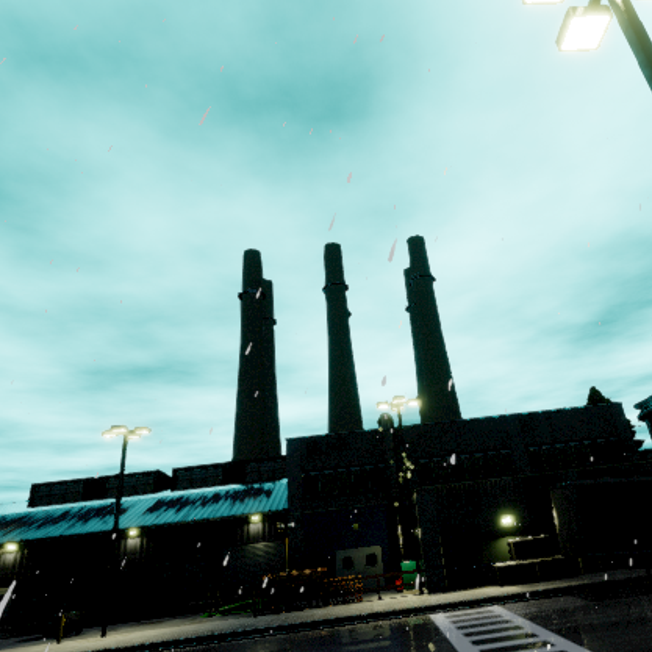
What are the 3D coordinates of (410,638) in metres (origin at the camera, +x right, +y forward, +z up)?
(2.88, 16.40, -9.93)

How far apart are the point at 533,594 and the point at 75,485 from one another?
40.8 metres

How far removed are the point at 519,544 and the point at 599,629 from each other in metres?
11.6

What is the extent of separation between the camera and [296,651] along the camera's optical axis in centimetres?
1723

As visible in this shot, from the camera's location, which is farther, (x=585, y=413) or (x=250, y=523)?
(x=250, y=523)

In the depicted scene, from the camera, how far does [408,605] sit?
22.2 meters

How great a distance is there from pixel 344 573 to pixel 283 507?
20.5 ft

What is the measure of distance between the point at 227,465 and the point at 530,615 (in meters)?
33.8

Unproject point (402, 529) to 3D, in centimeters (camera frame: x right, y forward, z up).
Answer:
(532, 3298, -1309)

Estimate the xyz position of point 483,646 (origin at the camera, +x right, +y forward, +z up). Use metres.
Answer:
(4.45, 13.75, -8.70)

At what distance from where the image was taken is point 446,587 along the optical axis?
25269 millimetres

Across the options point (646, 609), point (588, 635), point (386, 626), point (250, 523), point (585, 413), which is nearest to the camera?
point (588, 635)

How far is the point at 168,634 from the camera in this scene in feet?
80.1

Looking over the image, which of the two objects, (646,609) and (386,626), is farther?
(386,626)

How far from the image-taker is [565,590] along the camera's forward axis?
20870 mm

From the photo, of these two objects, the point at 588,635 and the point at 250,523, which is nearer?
the point at 588,635

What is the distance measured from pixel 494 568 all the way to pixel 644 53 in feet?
82.4

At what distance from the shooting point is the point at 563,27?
750 cm

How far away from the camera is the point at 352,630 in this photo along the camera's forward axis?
19612 millimetres

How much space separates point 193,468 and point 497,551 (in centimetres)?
2976

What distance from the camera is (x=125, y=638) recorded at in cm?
2492

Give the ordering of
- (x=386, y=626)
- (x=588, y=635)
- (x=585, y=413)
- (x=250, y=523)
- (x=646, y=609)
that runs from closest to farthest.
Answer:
(x=588, y=635), (x=646, y=609), (x=386, y=626), (x=585, y=413), (x=250, y=523)

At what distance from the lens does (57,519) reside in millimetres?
41212
